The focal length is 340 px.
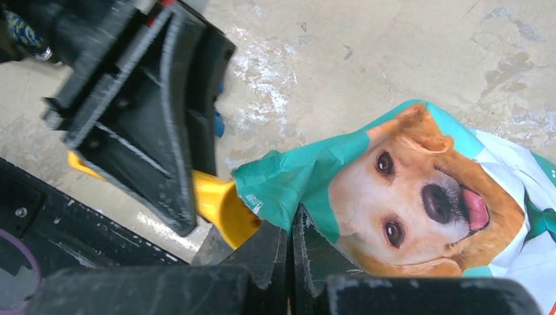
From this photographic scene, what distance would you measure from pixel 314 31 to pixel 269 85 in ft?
0.306

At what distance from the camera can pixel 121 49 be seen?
0.186 metres

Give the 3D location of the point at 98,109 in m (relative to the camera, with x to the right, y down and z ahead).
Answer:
(-0.095, -0.025, 0.185)

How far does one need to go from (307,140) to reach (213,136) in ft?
0.733

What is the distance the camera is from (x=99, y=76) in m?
0.187

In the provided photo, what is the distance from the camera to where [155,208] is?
0.200 meters

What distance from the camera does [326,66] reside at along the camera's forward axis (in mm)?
447

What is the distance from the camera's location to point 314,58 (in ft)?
1.481

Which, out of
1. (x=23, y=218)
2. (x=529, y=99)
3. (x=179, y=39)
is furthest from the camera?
(x=23, y=218)

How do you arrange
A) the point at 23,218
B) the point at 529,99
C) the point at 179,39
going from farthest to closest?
the point at 23,218 → the point at 529,99 → the point at 179,39

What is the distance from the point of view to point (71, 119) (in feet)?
0.628

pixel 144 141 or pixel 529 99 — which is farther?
pixel 529 99

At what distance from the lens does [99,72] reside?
7.31 inches

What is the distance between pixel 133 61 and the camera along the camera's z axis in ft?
0.585

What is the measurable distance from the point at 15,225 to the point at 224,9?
419 millimetres

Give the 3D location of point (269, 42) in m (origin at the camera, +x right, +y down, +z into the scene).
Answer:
(-0.011, -0.156, 0.467)

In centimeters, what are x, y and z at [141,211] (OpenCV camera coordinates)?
(-18.3, 7.3, 46.3)

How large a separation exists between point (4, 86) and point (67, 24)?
453 millimetres

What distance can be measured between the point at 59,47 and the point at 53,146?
0.365 meters

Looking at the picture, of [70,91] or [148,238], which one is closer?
[70,91]

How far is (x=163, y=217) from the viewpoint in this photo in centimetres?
19.9

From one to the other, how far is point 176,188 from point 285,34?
33.3 cm

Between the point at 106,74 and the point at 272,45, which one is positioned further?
the point at 272,45
